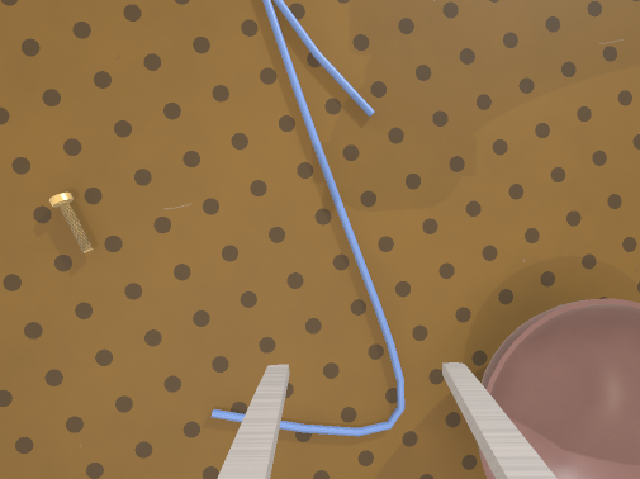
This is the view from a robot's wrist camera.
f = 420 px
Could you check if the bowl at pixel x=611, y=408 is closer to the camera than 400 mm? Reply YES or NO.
YES.
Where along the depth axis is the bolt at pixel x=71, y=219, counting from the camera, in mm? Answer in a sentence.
It's roughly 241 mm from the lens.
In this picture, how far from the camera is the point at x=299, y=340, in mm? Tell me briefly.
263 mm, roughly.
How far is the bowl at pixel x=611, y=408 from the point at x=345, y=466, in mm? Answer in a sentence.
I'd say 178 mm.
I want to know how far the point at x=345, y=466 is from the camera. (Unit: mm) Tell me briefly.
270 mm.
